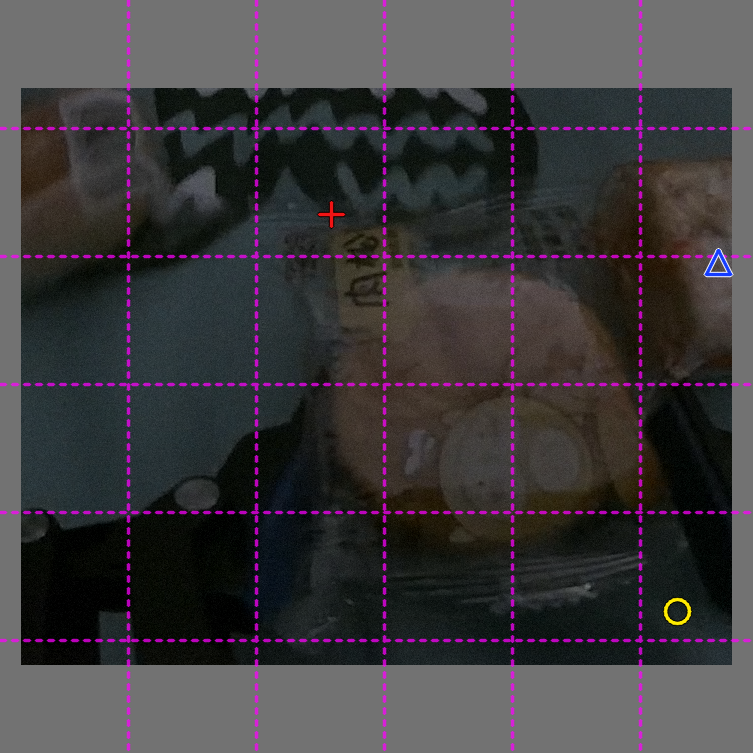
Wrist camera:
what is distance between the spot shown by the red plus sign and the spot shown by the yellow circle about 12.4 cm
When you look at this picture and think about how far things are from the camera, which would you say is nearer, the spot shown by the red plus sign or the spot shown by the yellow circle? the spot shown by the yellow circle
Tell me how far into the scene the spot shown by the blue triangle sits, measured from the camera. about 10.2 cm
